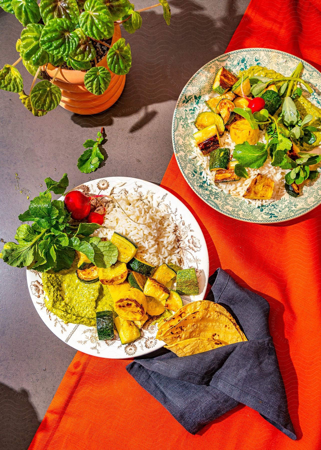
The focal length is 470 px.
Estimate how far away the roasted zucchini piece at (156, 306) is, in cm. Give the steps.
Edge pixels: (152, 296), (152, 315)
True span ≈ 2.8 cm
Span in the image = 315 − 296 = 19 px
Depth = focal length × true span ÷ span in the image = 470 × 2.8 ÷ 19 = 69.3 cm
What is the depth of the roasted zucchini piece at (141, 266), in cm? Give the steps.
Edge pixels: (128, 262), (152, 272)
True span ≈ 3.9 cm
Span in the image = √((152 − 128)² + (272 − 262)²) = 26 px
Depth = focal length × true span ÷ span in the image = 470 × 3.9 ÷ 26 = 70.5 cm
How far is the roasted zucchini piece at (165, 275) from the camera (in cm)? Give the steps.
Edge pixels: (158, 266), (172, 278)
True span ≈ 2.8 cm
Span in the image = √((172 − 158)² + (278 − 266)²) = 18 px
Depth = focal length × true span ÷ span in the image = 470 × 2.8 ÷ 18 = 73.1 cm
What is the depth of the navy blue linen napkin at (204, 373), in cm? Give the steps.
Edge pixels: (219, 269), (295, 438)
True span ≈ 27.3 cm
Span in the image = √((295 − 219)² + (438 − 269)²) = 185 px
Depth = focal length × true span ÷ span in the image = 470 × 27.3 ÷ 185 = 69.4 cm
